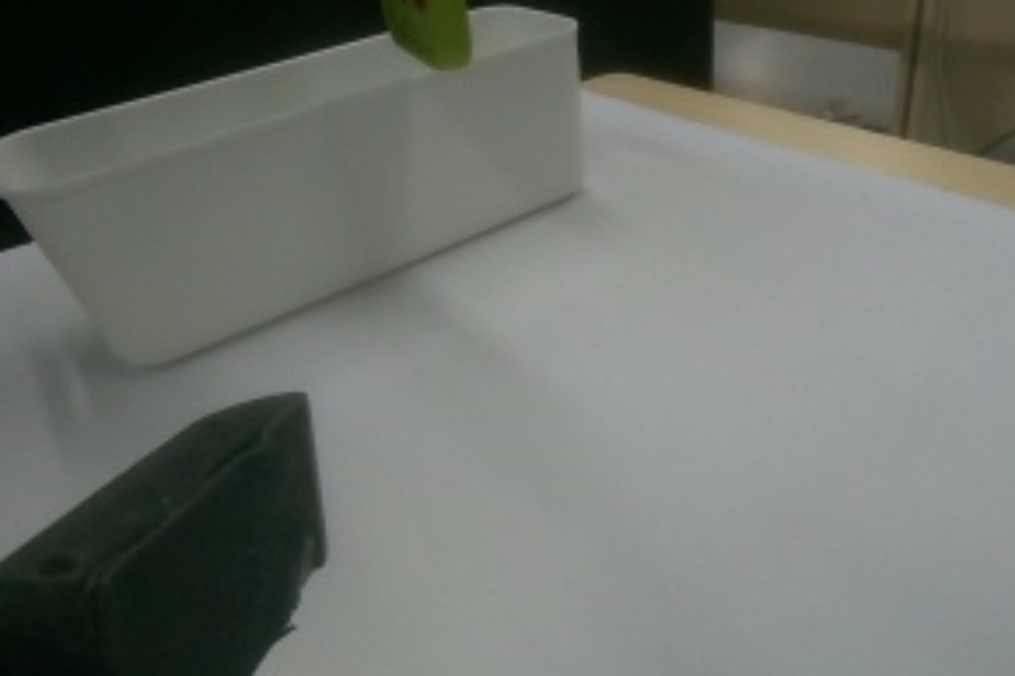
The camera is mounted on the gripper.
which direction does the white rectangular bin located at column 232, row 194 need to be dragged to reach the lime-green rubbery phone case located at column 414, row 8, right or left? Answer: right
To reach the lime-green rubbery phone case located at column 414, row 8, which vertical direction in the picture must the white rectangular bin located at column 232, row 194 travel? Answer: up
